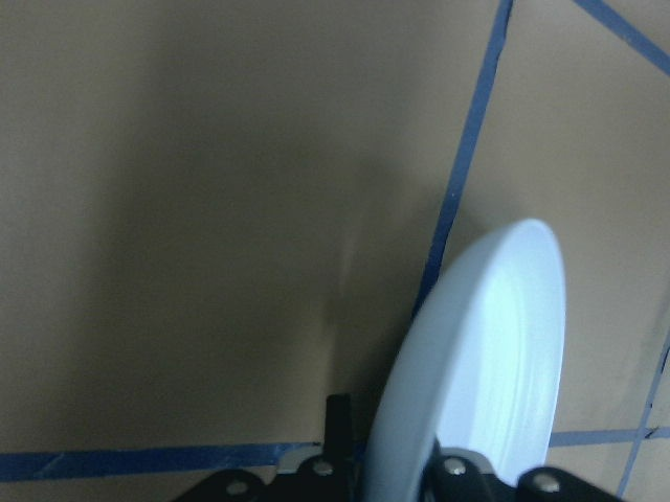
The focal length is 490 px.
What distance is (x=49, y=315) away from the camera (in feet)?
0.492

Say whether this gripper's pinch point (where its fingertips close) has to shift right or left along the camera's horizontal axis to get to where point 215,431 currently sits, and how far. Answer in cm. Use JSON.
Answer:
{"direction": "left", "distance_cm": 5.9}

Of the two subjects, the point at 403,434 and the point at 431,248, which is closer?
the point at 403,434

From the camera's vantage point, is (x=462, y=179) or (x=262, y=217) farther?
(x=462, y=179)

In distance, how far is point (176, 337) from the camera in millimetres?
171

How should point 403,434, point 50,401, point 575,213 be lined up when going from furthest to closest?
1. point 575,213
2. point 50,401
3. point 403,434

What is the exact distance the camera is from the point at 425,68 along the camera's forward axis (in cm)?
20.0

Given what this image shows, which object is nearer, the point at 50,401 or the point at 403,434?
the point at 403,434

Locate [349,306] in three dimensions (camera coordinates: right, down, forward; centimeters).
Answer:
(0.5, 2.3, 20.5)

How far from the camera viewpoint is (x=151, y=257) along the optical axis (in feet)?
0.529

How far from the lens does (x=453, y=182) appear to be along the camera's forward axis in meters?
0.220

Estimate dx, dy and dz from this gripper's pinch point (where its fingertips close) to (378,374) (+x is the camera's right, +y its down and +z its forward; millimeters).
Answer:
(6, -2, 60)

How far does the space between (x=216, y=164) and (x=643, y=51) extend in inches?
9.85

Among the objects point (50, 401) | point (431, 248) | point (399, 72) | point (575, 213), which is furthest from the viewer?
point (575, 213)

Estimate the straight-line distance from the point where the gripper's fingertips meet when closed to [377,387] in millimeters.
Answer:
62

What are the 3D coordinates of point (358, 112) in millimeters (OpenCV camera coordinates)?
(8, -55, 189)

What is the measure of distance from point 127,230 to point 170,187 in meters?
0.019

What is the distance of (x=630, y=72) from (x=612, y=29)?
0.095 feet

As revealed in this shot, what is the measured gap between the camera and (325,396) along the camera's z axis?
20.8 centimetres

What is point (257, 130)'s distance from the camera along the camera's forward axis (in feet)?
0.559

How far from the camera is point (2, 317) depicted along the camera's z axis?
0.144 m

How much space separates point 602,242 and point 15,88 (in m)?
0.293

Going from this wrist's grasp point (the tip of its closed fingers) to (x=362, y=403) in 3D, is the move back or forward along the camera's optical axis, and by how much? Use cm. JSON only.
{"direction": "forward", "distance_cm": 5.9}

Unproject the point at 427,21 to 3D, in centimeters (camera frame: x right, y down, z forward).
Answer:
(3.6, -9.4, 19.6)

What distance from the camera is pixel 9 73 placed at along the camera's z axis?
13.3 centimetres

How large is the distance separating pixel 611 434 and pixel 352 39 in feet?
1.056

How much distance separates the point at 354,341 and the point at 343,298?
2.1 centimetres
